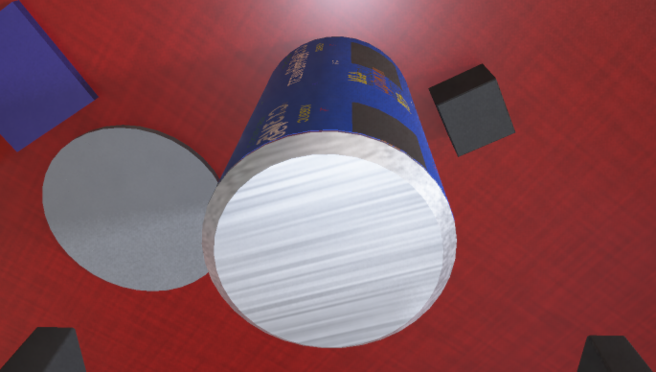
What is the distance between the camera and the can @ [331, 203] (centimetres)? Roughly 13.0 centimetres.
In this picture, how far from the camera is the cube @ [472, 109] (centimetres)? Its depth is about 21.8 centimetres.
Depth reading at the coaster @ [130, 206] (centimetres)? 26.8 centimetres from the camera.
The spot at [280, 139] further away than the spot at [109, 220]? nope
